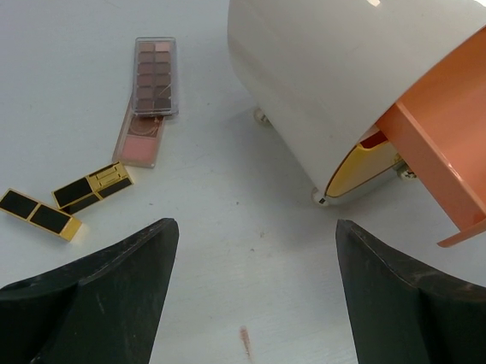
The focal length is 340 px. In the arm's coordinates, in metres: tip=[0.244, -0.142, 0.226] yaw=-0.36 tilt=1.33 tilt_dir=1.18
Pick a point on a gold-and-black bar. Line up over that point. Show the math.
Gold-and-black bar: pixel (91, 189)
Spot straight below the gripper: (234, 294)
Error right in the picture ≈ -0.154 m
Error up in the picture ≈ 0.098 m
Picture right, in the arm's axes = (cos(yaw), sin(yaw)) = (cos(-0.36), sin(-0.36)) = (0.936, -0.352)
Picture up, in the arm's axes = (-sin(yaw), cos(yaw)) = (0.352, 0.936)
Move = error right × picture right + error up × picture up = -0.154 × (0.936, -0.352) + 0.098 × (0.352, 0.936) = (-0.110, 0.146) m
Goal = tip + move = (0.244, -0.142) + (-0.110, 0.146) = (0.134, 0.004) m
Distance to move = √((-0.110)² + 0.146²) = 0.183 m
Lined up already (within 0.02 m)? 0.183 ≥ 0.02, so no
